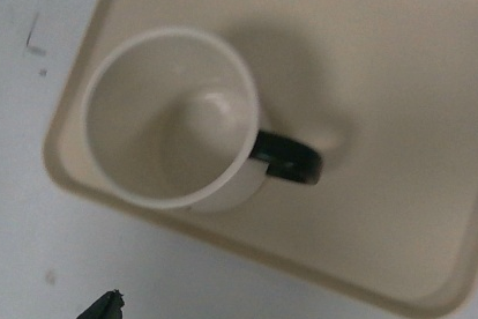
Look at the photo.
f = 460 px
<question>Side offset from my fingertips to the mug? Answer in a sentence.</question>
<answer>Relative to the jaws, the side-to-side position of the mug is 6.5 centimetres to the left.</answer>
<question>What is the forward (approach-axis) distance from the jaw tips to the mug? Answer in a sentence.</question>
<answer>Along the gripper's pointing direction, the mug lies ahead of the fingertips by 23.5 centimetres.</answer>
